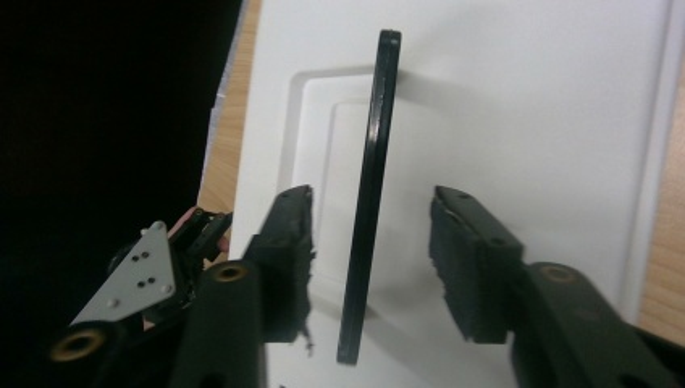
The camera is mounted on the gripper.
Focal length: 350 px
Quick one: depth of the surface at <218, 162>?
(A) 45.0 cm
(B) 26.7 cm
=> A
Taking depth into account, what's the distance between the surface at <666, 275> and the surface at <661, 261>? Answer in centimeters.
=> 0.8 cm.
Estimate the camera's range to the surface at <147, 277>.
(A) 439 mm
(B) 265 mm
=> B
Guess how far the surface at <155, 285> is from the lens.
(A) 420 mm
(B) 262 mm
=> B
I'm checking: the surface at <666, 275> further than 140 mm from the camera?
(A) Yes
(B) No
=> A
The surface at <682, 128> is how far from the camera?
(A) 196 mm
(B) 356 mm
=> A
